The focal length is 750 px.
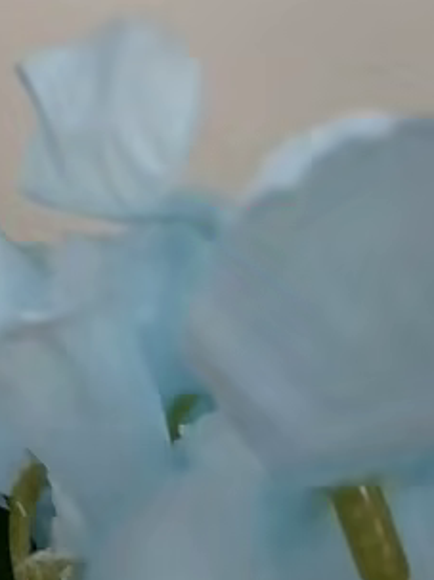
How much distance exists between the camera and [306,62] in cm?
19.0

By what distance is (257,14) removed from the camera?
0.193 meters

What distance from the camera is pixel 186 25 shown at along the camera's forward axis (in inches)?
7.59

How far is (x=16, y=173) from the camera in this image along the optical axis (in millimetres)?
183

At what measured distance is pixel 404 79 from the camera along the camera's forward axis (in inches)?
7.41

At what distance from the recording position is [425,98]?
18.7cm

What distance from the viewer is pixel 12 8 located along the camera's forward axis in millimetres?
195
